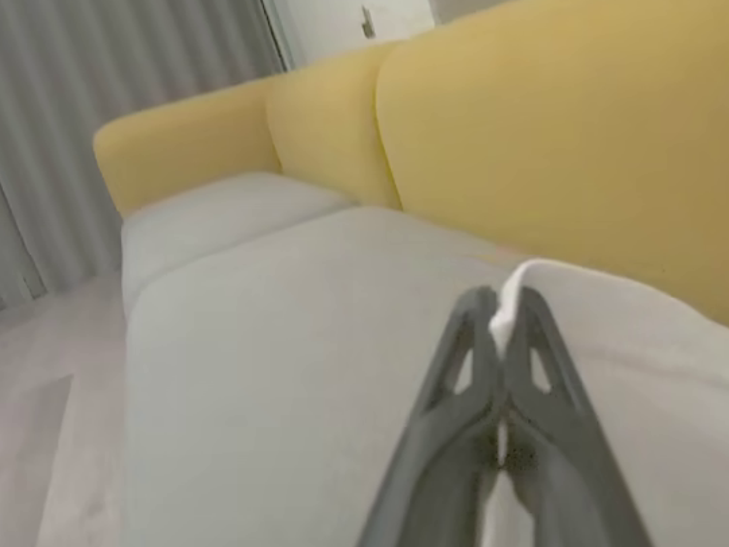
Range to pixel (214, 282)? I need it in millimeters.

~1160 millimeters.

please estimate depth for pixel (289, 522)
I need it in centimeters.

~48.9 centimeters.

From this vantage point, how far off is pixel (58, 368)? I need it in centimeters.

~221.3 centimeters.

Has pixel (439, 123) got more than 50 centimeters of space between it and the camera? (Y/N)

Y.

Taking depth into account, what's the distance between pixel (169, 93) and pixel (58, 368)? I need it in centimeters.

~161.7 centimeters.

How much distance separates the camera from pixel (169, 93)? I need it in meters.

~3.347 meters.

